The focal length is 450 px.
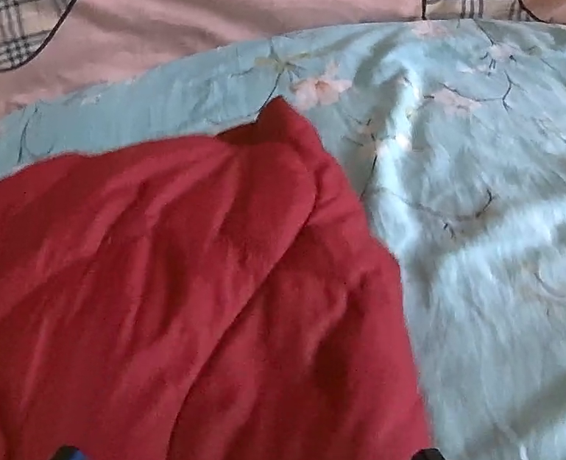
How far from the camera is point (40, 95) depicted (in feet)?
1.724

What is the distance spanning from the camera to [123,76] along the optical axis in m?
0.537

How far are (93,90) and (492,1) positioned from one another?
1.713 feet

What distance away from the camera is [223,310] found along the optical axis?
0.536 feet

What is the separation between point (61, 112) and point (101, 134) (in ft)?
0.281

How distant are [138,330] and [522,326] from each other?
0.193 m

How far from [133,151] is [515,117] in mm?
337

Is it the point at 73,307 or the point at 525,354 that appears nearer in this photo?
the point at 73,307

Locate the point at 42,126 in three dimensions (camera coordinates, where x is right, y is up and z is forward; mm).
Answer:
(-289, 141, 497)

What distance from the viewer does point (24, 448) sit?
0.420ft

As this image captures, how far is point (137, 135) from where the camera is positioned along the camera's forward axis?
1.526 ft

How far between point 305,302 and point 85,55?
0.497 m

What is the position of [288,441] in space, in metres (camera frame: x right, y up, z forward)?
(0.002, -0.065, 0.130)

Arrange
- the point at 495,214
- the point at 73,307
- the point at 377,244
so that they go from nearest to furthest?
the point at 73,307 < the point at 377,244 < the point at 495,214

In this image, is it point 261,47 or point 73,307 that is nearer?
point 73,307

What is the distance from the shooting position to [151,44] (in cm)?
52.2

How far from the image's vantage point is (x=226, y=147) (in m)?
0.237

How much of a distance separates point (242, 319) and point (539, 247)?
0.204m

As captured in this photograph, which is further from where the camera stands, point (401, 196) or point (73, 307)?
point (401, 196)

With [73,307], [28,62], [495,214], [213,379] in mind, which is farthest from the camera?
[28,62]

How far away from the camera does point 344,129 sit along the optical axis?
40.0 centimetres

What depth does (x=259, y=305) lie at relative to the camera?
16.5 cm

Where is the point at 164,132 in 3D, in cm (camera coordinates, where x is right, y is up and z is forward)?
(-12.1, 10.6, 46.1)
